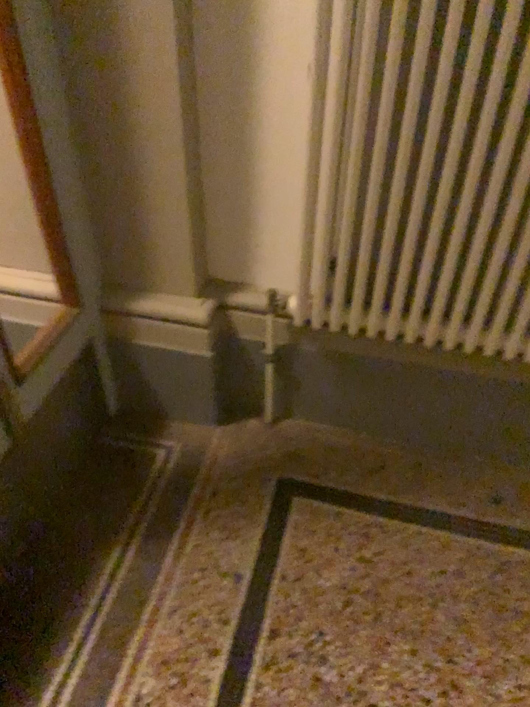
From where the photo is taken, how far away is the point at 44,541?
1478mm

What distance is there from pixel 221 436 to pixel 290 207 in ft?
2.34

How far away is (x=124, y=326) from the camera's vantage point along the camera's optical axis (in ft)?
5.29

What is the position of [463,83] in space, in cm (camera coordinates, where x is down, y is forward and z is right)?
(-48, 108, 36)

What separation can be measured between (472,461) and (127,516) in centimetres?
96

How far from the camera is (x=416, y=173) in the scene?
1.18m

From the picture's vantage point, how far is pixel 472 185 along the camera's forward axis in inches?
47.2

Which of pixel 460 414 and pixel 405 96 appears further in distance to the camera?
pixel 460 414

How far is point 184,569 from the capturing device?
1.43m

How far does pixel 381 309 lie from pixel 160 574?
32.8 inches

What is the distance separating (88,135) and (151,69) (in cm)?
23

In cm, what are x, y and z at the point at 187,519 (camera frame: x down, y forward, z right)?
(45, 154, -20)

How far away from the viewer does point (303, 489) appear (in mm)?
1626

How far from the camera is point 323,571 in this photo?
144 centimetres

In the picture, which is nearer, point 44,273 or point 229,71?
point 229,71

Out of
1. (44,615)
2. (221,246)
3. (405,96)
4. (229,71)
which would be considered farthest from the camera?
(221,246)

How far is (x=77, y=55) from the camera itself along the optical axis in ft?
3.99

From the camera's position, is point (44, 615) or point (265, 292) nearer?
point (44, 615)

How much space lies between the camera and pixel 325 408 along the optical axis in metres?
1.77

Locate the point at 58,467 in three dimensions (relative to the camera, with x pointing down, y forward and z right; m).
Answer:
(0.31, 1.54, -0.53)

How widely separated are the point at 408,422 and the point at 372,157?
83cm

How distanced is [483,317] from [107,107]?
950 millimetres

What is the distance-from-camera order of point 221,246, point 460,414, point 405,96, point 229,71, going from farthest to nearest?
1. point 460,414
2. point 221,246
3. point 229,71
4. point 405,96
